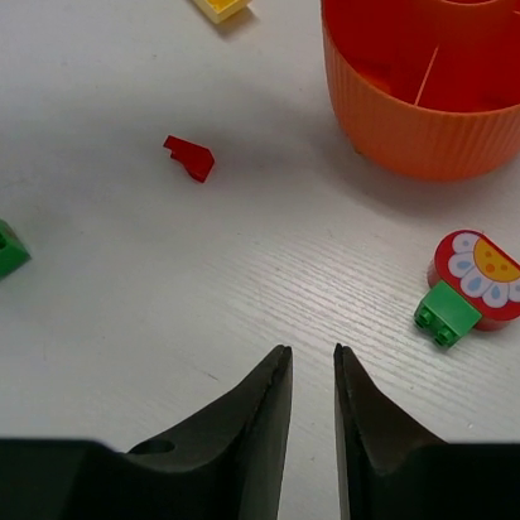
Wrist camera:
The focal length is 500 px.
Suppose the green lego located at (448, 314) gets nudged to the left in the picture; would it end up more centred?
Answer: yes
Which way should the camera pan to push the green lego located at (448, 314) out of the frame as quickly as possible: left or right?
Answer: left
